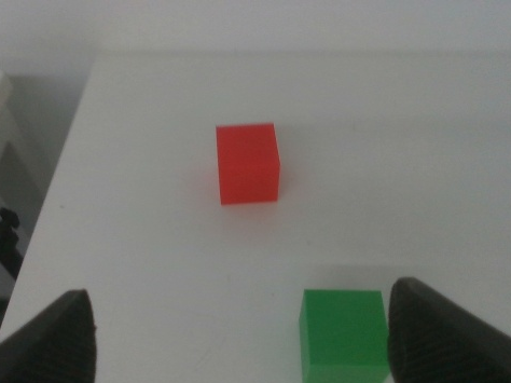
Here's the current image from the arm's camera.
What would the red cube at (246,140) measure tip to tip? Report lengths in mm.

69 mm

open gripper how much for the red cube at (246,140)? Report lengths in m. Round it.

0.05 m

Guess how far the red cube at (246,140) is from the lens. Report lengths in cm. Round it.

42 cm

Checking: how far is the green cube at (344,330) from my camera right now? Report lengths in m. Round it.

0.31 m

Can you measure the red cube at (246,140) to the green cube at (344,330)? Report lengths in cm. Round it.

18 cm

